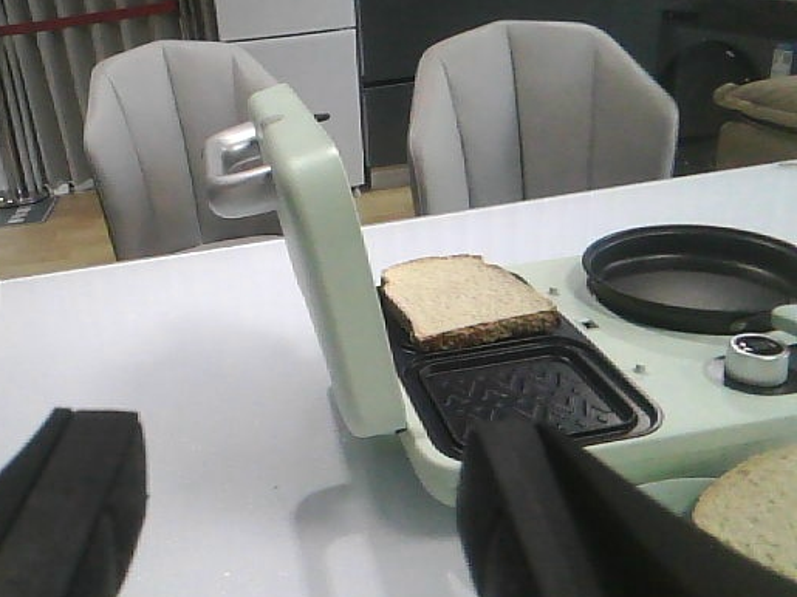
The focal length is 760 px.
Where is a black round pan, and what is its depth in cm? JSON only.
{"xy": [675, 276], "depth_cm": 61.9}
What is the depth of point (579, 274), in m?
0.628
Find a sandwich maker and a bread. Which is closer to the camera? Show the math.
Sandwich maker: at (644, 395), depth ≈ 46.1 cm
Bread: at (454, 302), depth ≈ 57.9 cm
Depths: 46.1 < 57.9
Answer: sandwich maker
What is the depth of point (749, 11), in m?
1.991
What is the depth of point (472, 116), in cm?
141.3
